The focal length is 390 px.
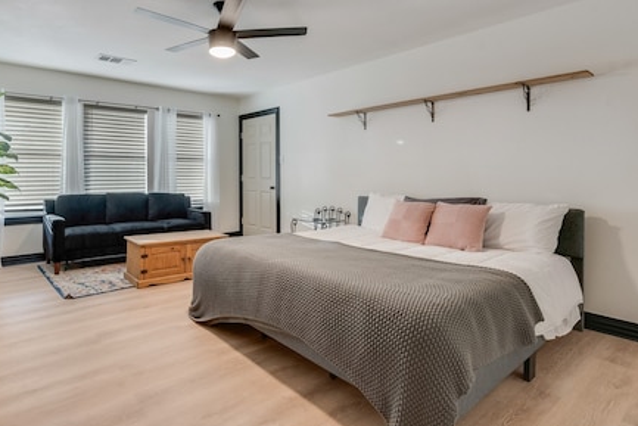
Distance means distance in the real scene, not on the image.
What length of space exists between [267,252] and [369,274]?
0.81 metres

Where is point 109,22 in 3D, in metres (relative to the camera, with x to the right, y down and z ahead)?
(-1.84, -1.67, 3.03)

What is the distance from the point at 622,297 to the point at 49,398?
3.80 meters

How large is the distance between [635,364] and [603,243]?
34.1 inches

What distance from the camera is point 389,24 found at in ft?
11.2

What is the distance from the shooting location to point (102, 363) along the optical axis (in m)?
2.32

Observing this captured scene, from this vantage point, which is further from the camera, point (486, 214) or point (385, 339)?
point (486, 214)

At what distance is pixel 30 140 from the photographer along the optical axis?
14.5 feet

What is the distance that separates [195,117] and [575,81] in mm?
4871

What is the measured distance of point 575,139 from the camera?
3.29 metres

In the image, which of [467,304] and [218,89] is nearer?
[467,304]

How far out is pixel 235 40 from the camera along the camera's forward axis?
8.82 feet

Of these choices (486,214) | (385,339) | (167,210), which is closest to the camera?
(385,339)

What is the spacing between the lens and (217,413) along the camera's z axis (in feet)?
6.43

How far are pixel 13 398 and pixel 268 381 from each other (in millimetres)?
1336

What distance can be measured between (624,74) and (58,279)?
5316mm

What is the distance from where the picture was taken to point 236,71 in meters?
4.67

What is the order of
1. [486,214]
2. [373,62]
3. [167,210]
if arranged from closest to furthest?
[486,214] → [373,62] → [167,210]

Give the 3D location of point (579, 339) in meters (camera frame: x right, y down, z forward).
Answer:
(1.83, 0.88, 3.18)

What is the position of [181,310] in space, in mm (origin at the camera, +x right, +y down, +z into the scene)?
(-1174, 811, 3245)

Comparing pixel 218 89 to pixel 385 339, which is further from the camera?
pixel 218 89

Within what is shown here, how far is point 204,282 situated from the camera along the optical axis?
117 inches

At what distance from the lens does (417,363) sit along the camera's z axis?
1689 millimetres
